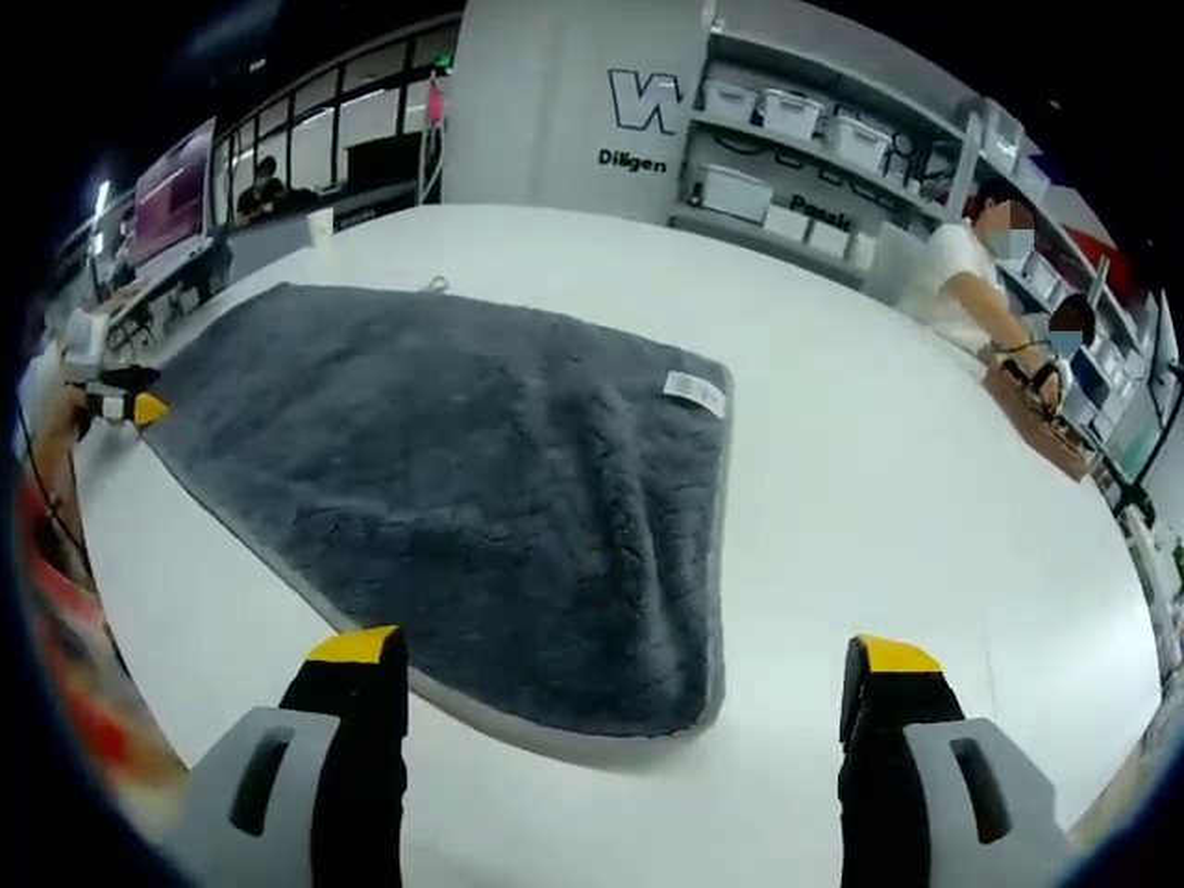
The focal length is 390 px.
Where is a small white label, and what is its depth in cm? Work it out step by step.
Position in the image: (685, 387)
Edge pixels: (666, 379), (726, 404)
Span in the image = sqrt((726 - 666)^2 + (404 - 379)^2) = 65 px
True span ≈ 5.2 cm
Depth = focal length * true span / span in the image = 390 * 5.2 / 65 = 31.2 cm
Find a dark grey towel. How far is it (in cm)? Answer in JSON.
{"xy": [478, 476], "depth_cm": 21.6}
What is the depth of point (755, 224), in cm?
178.8
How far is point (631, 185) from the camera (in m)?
2.14
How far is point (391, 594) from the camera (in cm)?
15.8
